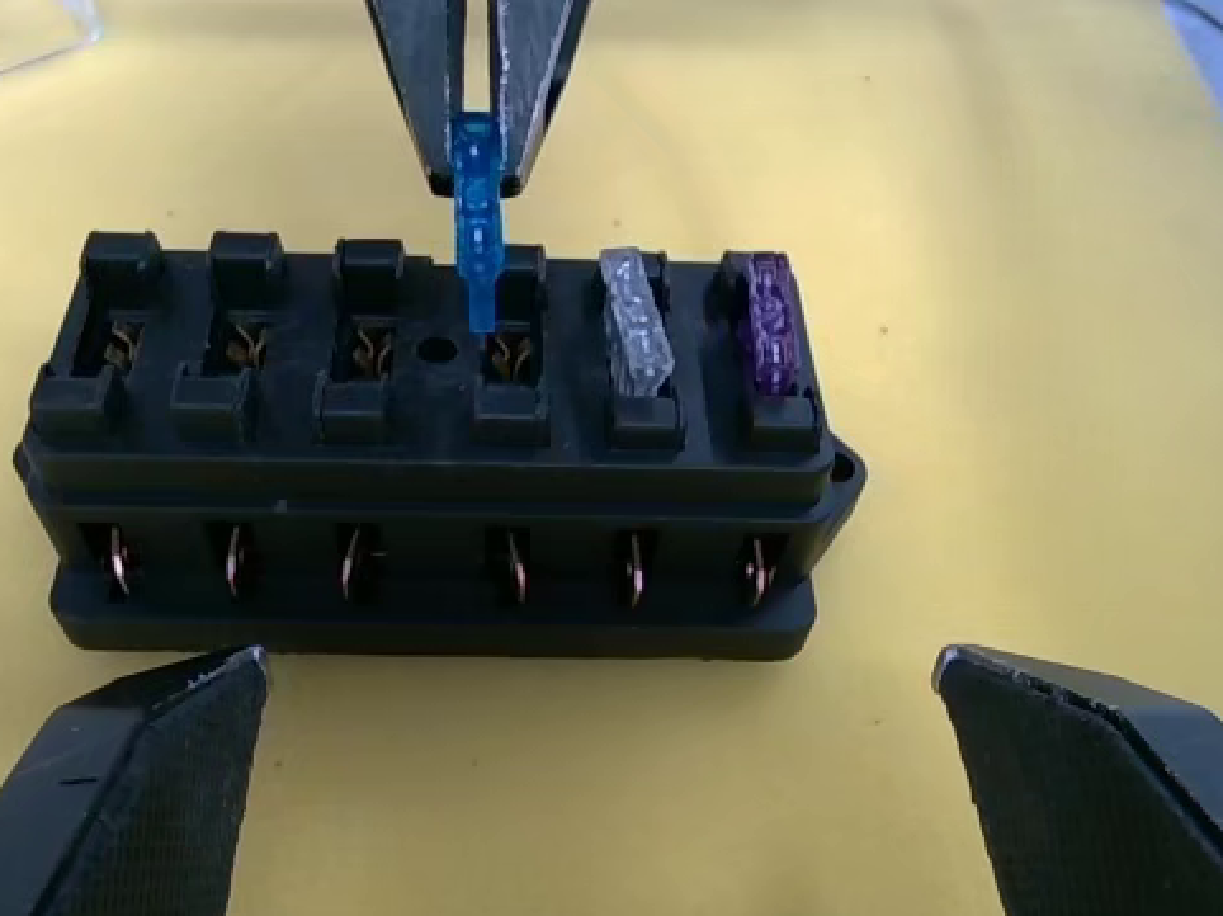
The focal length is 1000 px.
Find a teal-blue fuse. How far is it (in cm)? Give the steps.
Location: (483, 222)
Endpoints: (474, 112), (480, 335)
Span in pixels = sqrt((480 - 474)^2 + (335 - 112)^2) = 223 px
Real span ≈ 2.3 cm
Distance from the camera = focal length * real span / span in pixels = 1000 * 2.3 / 223 = 10.3 cm
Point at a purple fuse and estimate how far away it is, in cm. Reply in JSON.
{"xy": [767, 318], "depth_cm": 11.1}
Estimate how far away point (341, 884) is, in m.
0.108
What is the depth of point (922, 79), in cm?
19.8
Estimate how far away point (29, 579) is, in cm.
13.0
